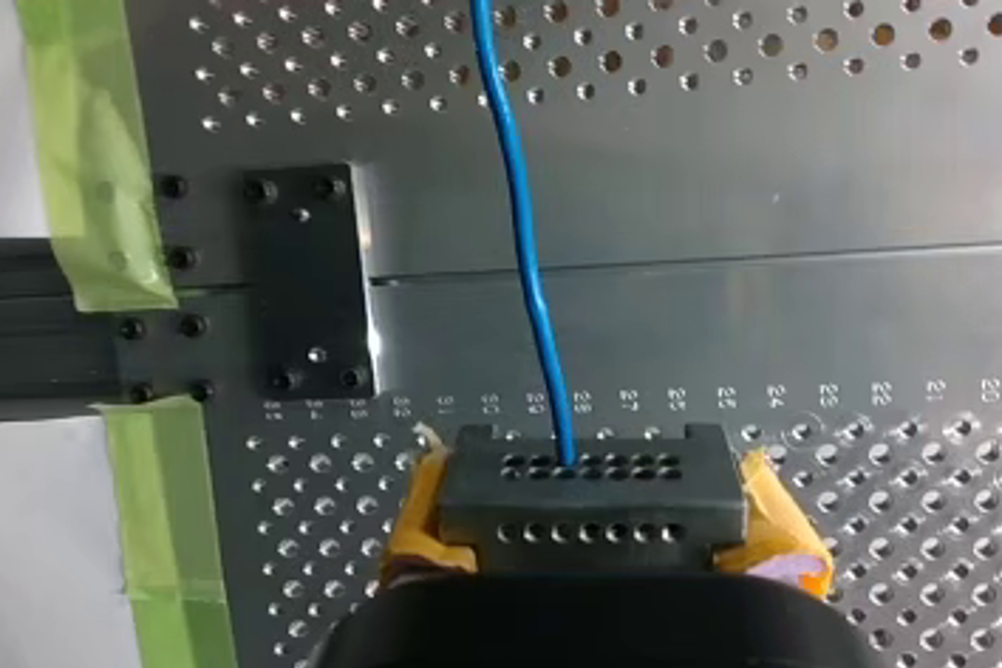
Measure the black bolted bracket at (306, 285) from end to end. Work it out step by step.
Physical span ≈ 9.7 cm
Opposite edges: (292, 169), (321, 397)
Span in pixels = √((321 - 292)² + (397 - 169)²) = 230 px
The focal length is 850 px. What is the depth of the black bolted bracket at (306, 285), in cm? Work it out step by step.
Distance from the camera = focal length · physical span / span in pixels = 850 · 9.7 / 230 = 35.8 cm
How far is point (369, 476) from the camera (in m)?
0.380
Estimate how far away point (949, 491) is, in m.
0.341
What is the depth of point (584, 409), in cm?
35.9
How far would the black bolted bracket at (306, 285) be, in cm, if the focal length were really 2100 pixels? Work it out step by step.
Distance from the camera = focal length · physical span / span in pixels = 2100 · 9.7 / 230 = 88.6 cm
